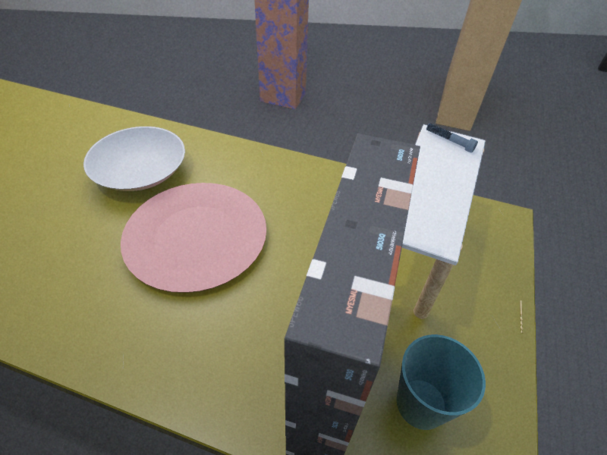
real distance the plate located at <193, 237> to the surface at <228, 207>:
8.2 cm
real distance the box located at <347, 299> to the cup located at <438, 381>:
32.7 cm
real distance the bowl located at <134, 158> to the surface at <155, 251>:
23.9 cm
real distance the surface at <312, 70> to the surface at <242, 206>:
229.9 cm
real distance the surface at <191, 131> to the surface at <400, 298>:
54.1 cm
